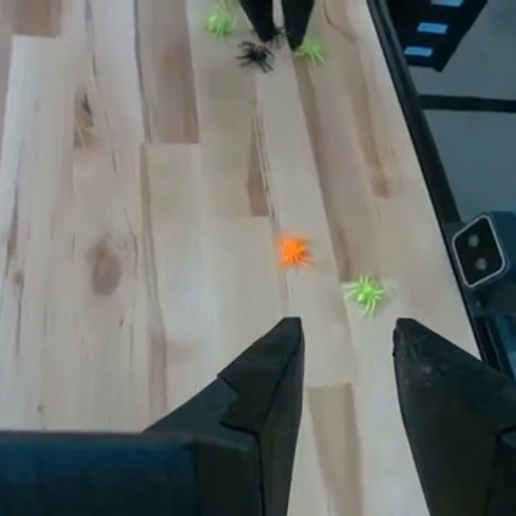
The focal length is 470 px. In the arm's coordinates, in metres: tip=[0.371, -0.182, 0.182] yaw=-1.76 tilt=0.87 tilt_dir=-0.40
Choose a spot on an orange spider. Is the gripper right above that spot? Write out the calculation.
Orange spider: at (291, 254)
Spot straight below the gripper: (252, 444)
Offset right in the picture ~ 0.020 m
Offset up in the picture ~ 0.127 m
Picture right, in the arm's axes = (cos(yaw), sin(yaw)) = (cos(-1.76), sin(-1.76)) = (-0.188, -0.982)
Picture up, in the arm's axes = (-sin(yaw), cos(yaw)) = (0.982, -0.188)
Move = offset right * picture right + offset up * picture up = 0.020 * (-0.188, -0.982) + 0.127 * (0.982, -0.188) = (0.121, -0.044) m
Goal = tip + move = (0.371, -0.182) + (0.121, -0.044) = (0.492, -0.226) m
Distance to move = sqrt(0.121**2 + (-0.044)**2) = 0.129 m
Lined up (within 0.02 m)? 0.129 >= 0.02, so no
